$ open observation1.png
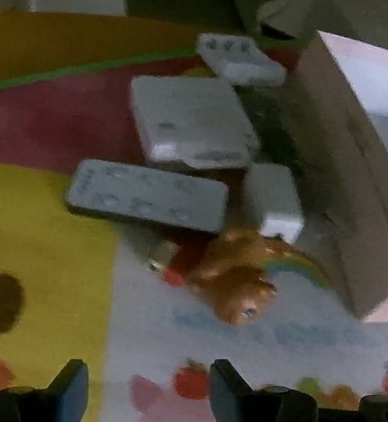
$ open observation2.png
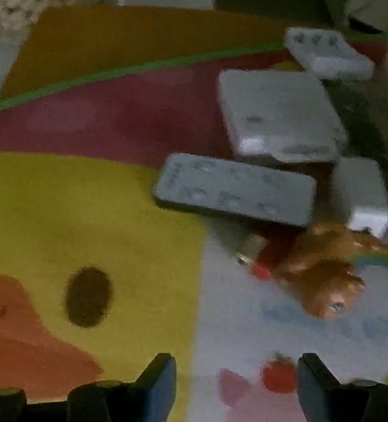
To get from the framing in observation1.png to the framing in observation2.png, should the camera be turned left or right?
left
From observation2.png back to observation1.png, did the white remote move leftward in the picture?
yes
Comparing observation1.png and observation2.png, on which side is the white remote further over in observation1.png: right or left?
left
